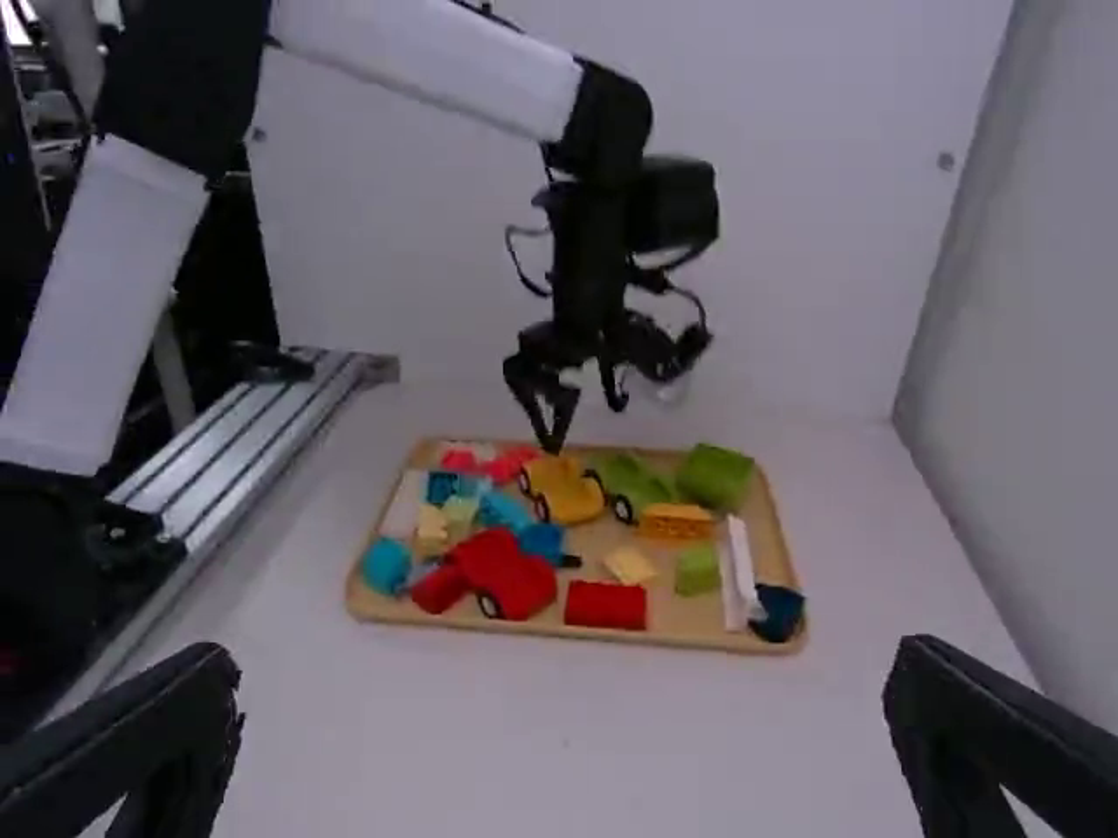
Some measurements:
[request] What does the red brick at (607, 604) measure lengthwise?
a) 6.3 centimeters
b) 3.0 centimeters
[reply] a
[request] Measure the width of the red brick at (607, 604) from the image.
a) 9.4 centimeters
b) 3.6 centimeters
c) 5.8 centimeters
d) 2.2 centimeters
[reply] b
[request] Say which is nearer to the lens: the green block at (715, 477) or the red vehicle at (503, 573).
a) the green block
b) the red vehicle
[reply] b
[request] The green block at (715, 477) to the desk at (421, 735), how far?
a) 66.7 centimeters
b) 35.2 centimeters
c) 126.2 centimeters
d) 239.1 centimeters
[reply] b
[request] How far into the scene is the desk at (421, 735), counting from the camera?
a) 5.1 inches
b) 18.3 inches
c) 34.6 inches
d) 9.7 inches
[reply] b
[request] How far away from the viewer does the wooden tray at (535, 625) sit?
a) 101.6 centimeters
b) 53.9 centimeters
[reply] b
